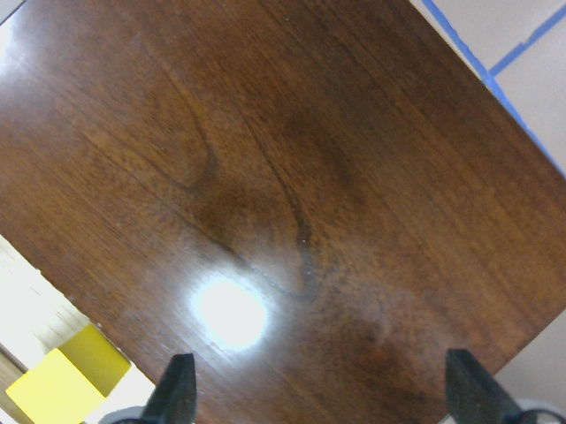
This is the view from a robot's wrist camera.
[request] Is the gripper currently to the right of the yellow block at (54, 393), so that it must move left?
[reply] yep
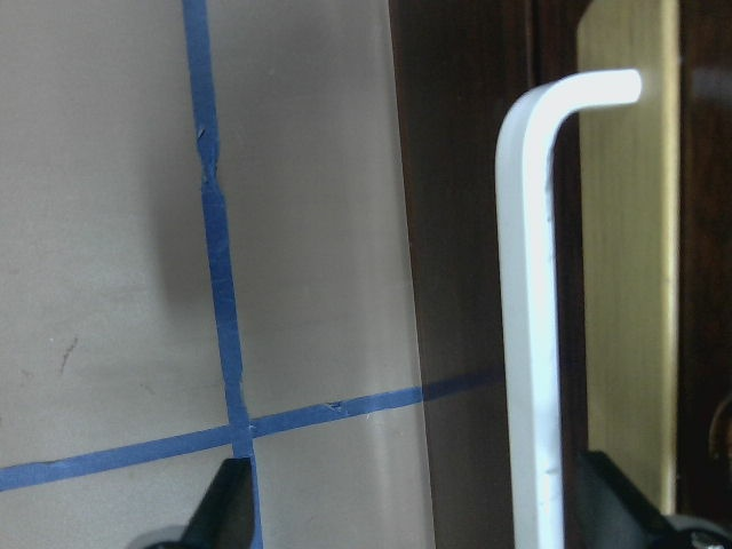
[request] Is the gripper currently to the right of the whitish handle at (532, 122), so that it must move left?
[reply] nope
